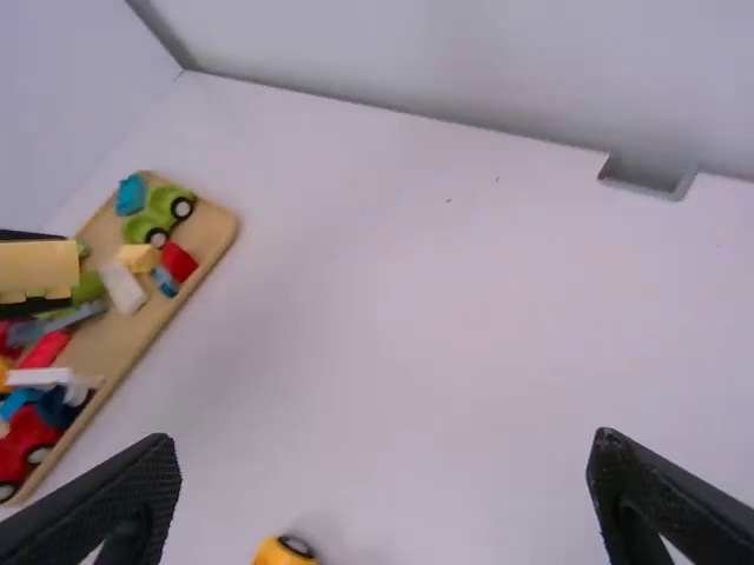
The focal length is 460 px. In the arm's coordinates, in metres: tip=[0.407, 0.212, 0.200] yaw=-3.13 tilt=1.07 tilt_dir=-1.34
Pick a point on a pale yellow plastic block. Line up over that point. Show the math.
Pale yellow plastic block: pixel (30, 264)
Spot straight below the gripper: (523, 541)
Offset right in the image ≈ -0.155 m
Offset up in the image ≈ 0.089 m
Image right, in the arm's axes = (cos(yaw), sin(yaw)) = (cos(-3.13), sin(-3.13)) = (-1.000, -0.012)
Image up, in the arm's axes = (-sin(yaw), cos(yaw)) = (0.012, -1.000)
Move = offset right × image right + offset up × image up = -0.155 × (-1.000, -0.012) + 0.089 × (0.012, -1.000) = (0.156, -0.087) m
New position = tip + move = (0.407, 0.212) + (0.156, -0.087) = (0.563, 0.125) m
Length of the move = √(0.156² + (-0.087)²) = 0.179 m
Already lined up (within 0.02 m)? 0.179 ≥ 0.02, so no
